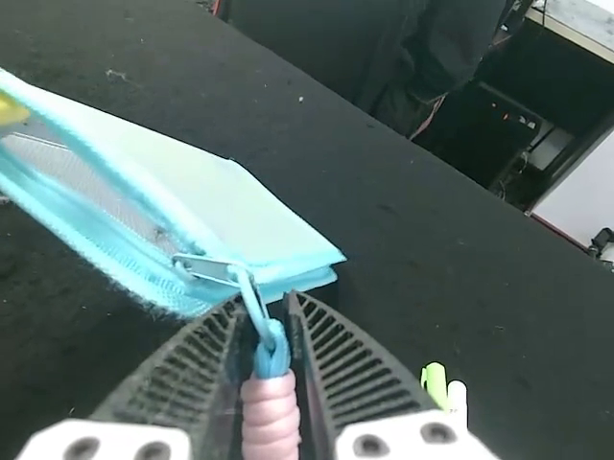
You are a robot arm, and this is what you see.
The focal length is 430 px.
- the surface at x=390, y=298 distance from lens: 321 millimeters.
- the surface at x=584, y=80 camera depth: 1167 millimeters.
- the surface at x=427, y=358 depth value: 297 millimeters.
